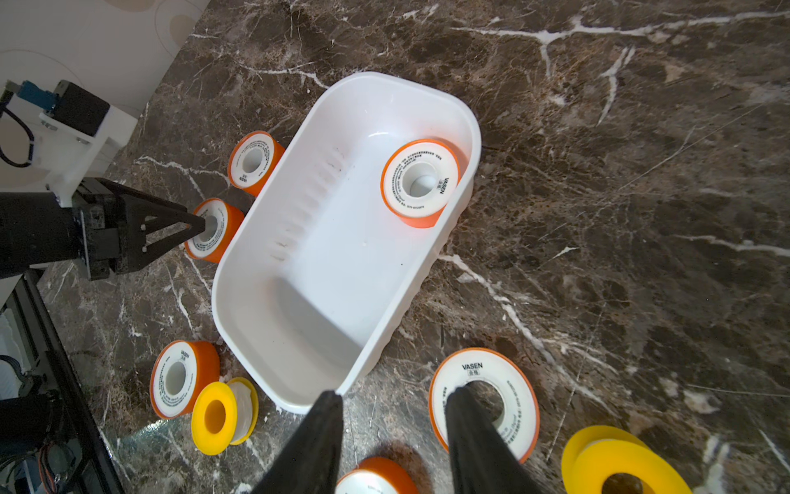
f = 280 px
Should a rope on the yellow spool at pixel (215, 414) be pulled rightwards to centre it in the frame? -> Yes
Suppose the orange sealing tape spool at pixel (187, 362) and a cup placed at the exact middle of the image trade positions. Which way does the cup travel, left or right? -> Left
